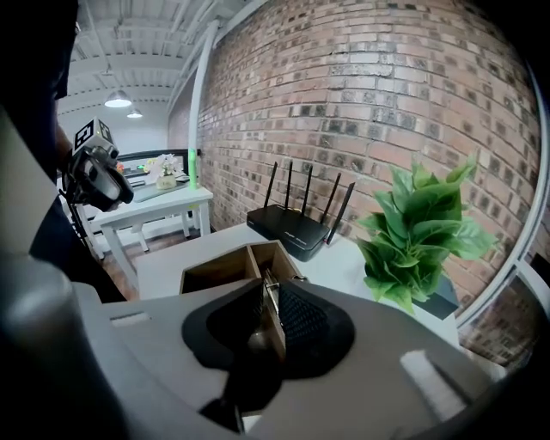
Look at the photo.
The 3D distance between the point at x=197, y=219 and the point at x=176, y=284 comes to 143.7 cm.
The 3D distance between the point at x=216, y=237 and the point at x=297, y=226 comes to 25.3 cm.
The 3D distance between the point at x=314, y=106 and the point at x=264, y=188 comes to 46.9 cm.
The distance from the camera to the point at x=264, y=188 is 71.9 cm.
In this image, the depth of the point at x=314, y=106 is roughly 41.3 cm.
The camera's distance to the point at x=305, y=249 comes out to 31.0 cm.
